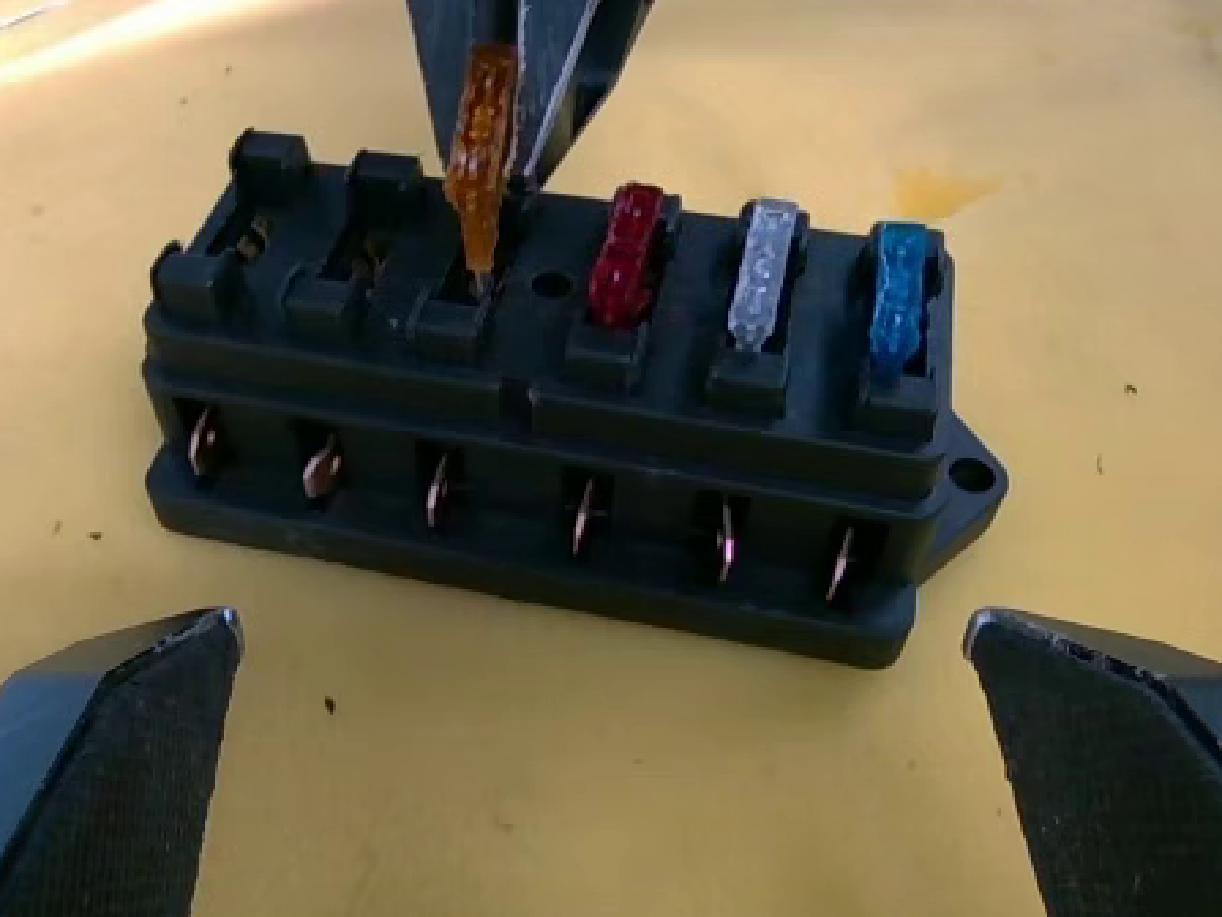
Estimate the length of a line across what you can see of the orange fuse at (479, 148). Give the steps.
True size ~ 2.2 cm
Edge pixels: (466, 256), (492, 45)
Size in pixels = sqrt((492 - 466)**2 + (256 - 45)**2) = 213 px
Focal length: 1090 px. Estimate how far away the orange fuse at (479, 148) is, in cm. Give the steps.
Distance = focal length * true size / size in pixels = 1090 * 2.2 / 213 = 11.3 cm
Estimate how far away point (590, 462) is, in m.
0.12
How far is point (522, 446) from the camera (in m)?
0.12
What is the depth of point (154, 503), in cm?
13.9
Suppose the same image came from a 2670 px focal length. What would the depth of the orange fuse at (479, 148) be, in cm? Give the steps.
Distance = focal length * true size / size in pixels = 2670 * 2.2 / 213 = 27.6 cm
